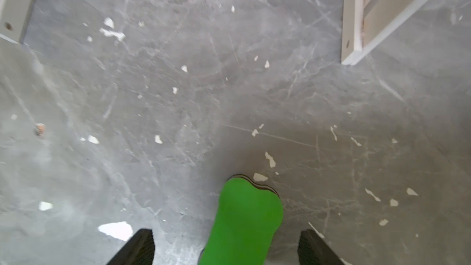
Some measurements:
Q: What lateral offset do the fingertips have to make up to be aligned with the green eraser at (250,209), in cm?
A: Should be 1.7 centimetres to the right.
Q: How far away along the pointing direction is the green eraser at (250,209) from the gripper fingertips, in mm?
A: Something like 32 millimetres.
